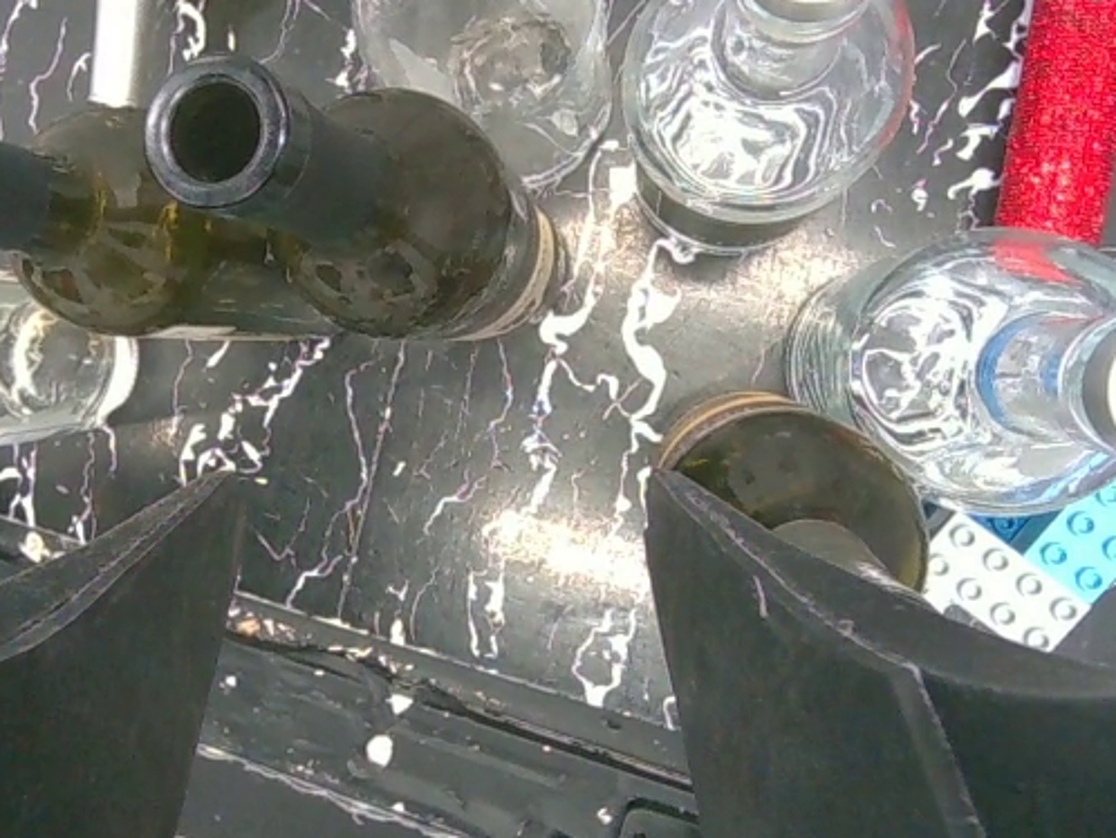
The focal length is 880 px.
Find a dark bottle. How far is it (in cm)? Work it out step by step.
Pixel: (400, 222)
Opposite edges: (292, 277), (432, 99)
Apparent size = sqrt((432 - 292)^2 + (277 - 99)^2) = 226 px
Real size: about 6.4 cm
Distance = focal length * real size / apparent size = 880 * 6.4 / 226 = 24.9 cm
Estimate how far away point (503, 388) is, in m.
0.44
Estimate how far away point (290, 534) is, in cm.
47.2
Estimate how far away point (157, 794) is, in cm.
10.9
